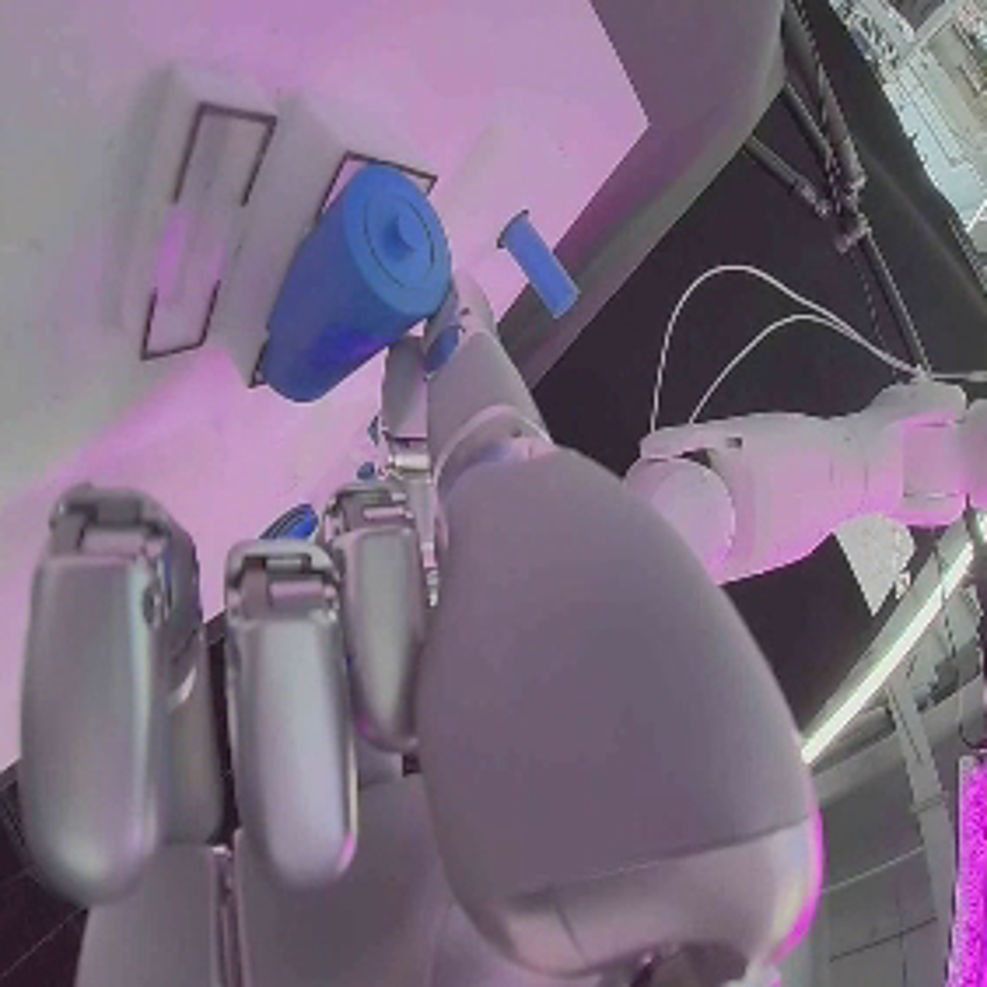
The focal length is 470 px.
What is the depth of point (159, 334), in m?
0.095
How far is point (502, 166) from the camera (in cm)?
18.0
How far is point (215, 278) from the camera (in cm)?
9.8
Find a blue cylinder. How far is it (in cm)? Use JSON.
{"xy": [372, 264], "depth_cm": 9.9}
